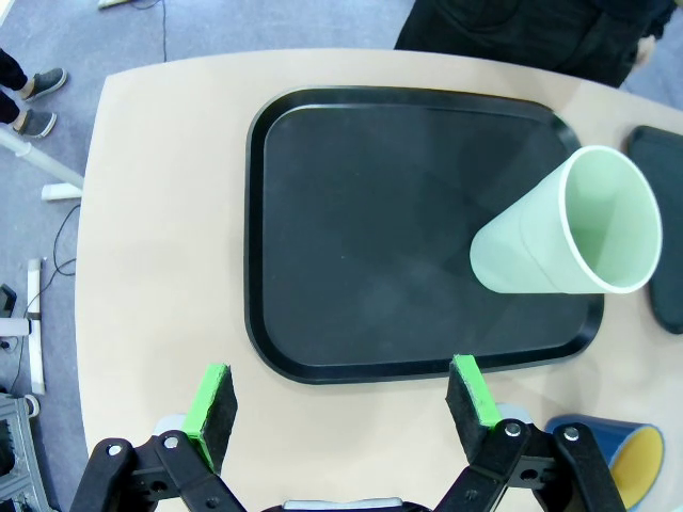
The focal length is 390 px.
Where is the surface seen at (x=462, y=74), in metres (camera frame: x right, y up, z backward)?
(0.132, 0.204, -0.370)

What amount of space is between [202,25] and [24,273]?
1.251 m

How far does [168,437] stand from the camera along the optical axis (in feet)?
0.303

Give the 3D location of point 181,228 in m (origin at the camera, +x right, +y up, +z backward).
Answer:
(-0.144, 0.031, -0.330)

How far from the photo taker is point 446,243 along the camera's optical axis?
0.339m

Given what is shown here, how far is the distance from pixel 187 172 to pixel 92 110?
1384 mm

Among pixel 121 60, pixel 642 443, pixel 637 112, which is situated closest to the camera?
pixel 642 443

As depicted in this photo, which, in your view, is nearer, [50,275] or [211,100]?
[211,100]

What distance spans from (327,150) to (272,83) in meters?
0.095

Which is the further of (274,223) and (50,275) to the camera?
(50,275)

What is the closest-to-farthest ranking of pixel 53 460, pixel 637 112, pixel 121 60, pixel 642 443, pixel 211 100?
pixel 642 443
pixel 211 100
pixel 637 112
pixel 53 460
pixel 121 60

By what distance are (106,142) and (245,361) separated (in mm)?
265

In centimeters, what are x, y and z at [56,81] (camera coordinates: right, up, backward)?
(-125.8, 80.3, -123.6)

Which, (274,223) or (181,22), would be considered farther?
(181,22)

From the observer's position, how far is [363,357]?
0.321 m

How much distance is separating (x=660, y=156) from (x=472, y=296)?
1.174 ft

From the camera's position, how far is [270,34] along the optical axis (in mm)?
1337

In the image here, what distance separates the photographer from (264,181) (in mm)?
336

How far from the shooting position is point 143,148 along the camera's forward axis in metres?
0.338

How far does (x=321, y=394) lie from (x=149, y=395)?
158mm

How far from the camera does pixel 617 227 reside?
0.723 ft

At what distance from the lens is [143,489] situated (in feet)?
0.277

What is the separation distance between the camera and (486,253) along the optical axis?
0.300m
